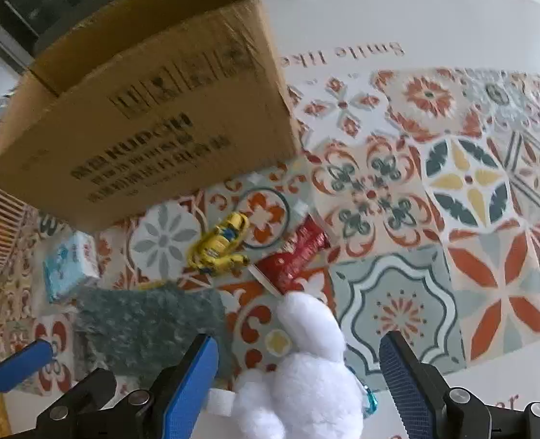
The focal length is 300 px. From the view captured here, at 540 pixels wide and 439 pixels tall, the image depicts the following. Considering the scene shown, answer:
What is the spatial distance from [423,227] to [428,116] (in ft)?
0.376

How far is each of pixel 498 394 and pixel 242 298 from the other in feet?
0.722

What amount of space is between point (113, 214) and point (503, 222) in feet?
1.141

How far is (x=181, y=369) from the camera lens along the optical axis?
8.5 centimetres

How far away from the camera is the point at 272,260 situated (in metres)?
0.209

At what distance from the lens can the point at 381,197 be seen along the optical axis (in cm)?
22.5

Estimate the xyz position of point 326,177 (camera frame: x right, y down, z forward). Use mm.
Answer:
(46, -35, 240)

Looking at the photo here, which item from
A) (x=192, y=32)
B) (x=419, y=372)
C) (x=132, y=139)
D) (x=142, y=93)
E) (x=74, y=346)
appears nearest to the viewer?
(x=419, y=372)

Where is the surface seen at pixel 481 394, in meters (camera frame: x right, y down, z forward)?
(0.158, 0.127, 0.152)

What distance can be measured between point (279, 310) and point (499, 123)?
0.277 metres

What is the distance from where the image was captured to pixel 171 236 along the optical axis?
0.843 ft

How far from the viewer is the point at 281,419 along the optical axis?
5.36 inches

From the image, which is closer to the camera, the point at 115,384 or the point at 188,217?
the point at 115,384

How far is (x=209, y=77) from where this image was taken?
0.497 feet

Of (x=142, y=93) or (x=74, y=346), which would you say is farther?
(x=74, y=346)

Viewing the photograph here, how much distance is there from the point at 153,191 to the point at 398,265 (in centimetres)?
20.6

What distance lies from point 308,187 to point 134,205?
0.156 meters

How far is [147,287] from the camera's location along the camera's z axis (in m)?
0.245

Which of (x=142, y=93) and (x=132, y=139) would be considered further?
(x=132, y=139)

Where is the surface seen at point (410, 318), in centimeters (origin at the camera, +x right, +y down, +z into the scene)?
(10.1, 7.0, 18.8)

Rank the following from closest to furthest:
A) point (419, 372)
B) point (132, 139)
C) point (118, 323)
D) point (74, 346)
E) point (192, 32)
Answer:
1. point (419, 372)
2. point (192, 32)
3. point (132, 139)
4. point (118, 323)
5. point (74, 346)

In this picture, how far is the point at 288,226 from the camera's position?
0.232 m

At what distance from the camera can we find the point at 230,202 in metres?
0.254
